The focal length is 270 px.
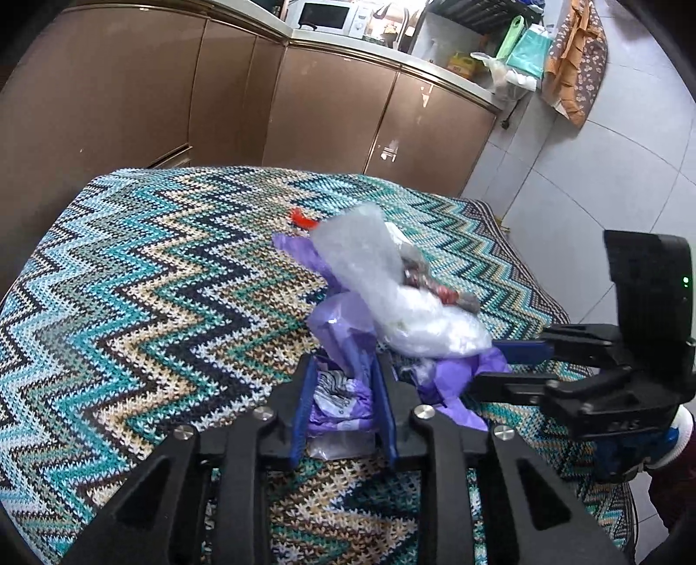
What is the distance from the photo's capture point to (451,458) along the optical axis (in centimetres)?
5.6

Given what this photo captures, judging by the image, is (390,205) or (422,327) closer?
(422,327)

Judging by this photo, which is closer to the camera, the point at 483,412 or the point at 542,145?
the point at 483,412

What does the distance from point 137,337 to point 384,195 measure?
30.5 cm

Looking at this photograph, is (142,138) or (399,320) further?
(142,138)

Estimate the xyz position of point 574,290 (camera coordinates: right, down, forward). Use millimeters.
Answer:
(659, -7, 554)

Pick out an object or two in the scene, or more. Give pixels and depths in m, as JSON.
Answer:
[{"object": "bench", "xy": [131, 277], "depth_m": 0.142}]

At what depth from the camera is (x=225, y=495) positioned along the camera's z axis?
0.04m

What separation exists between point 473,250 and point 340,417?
27.8cm

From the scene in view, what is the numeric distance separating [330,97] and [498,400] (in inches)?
42.99

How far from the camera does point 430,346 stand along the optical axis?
124mm

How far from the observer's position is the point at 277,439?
0.226 ft

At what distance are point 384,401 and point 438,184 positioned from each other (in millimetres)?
1182

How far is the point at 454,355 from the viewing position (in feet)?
0.42

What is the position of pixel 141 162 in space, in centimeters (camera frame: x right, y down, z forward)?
(-34.3, -22.1, 31.3)

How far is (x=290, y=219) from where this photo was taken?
0.776 ft

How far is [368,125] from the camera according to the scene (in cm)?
91.1

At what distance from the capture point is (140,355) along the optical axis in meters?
0.11
